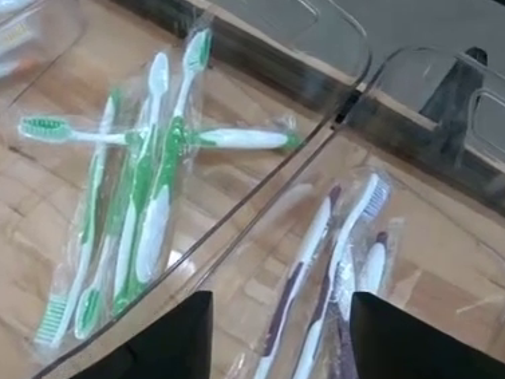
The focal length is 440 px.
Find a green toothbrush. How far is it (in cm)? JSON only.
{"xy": [156, 221], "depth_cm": 26.4}
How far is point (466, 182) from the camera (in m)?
0.307
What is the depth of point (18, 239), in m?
0.283
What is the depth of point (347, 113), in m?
0.323
